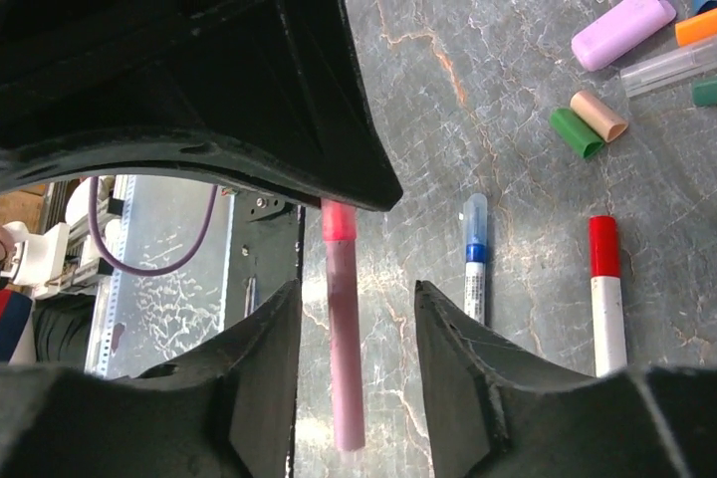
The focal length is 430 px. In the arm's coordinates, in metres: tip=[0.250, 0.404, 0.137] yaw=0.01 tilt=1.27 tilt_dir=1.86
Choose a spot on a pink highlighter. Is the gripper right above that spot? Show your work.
Pink highlighter: at (633, 20)
Going straight down, the gripper lands at: (358, 288)
Gap right in the image ≈ 0.084 m
Gap up in the image ≈ 0.136 m
Image right, in the arm's axes = (cos(yaw), sin(yaw)) = (cos(0.01), sin(0.01)) = (1.000, 0.010)
Image up, in the arm's axes = (-sin(yaw), cos(yaw)) = (-0.010, 1.000)
Move = gap right * image right + gap up * image up = 0.084 * (1.000, 0.010) + 0.136 * (-0.010, 1.000) = (0.083, 0.137) m
Goal = tip + move = (0.250, 0.404) + (0.083, 0.137) = (0.333, 0.541) m
Length of the move = sqrt(0.083^2 + 0.137^2) = 0.160 m
Lined up (within 0.02 m)? 0.160 >= 0.02, so no
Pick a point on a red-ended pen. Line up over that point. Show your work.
Red-ended pen: at (338, 213)
Going straight down, the gripper lands at: (358, 288)
Gap right in the image ≈ -0.003 m
Gap up in the image ≈ 0.025 m
Image right, in the arm's axes = (cos(yaw), sin(yaw)) = (cos(0.01), sin(0.01)) = (1.000, 0.010)
Image up, in the arm's axes = (-sin(yaw), cos(yaw)) = (-0.010, 1.000)
Move = gap right * image right + gap up * image up = -0.003 * (1.000, 0.010) + 0.025 * (-0.010, 1.000) = (-0.003, 0.025) m
Goal = tip + move = (0.250, 0.404) + (-0.003, 0.025) = (0.247, 0.429) m
Length of the move = sqrt((-0.003)^2 + 0.025^2) = 0.025 m
Lined up before moving (within 0.02 m)? 0.025 >= 0.02, so no
